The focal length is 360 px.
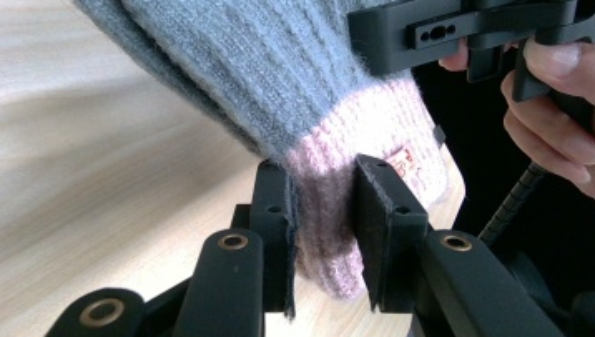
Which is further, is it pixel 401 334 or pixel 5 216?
pixel 401 334

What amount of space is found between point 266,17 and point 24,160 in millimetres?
122

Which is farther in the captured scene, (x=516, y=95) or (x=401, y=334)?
(x=401, y=334)

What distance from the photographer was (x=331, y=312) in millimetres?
242

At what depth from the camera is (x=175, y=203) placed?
18.7 cm

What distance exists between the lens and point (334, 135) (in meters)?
0.095

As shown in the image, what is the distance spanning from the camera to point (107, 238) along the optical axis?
159 millimetres

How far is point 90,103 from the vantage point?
17.1cm

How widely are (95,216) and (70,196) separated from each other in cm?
1.3

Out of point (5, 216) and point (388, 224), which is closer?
point (388, 224)

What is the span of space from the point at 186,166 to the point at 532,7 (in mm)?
167

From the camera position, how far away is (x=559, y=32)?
0.115 m

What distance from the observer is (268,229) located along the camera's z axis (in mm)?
75

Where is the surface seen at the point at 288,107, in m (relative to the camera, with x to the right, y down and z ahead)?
(-0.002, -0.015, 0.090)

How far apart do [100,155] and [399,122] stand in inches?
5.38

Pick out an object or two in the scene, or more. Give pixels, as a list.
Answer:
- pink cuff (328,213)

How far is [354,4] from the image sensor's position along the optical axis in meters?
0.127

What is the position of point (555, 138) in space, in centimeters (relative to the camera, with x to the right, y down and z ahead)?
(11.9, -1.4, 16.7)
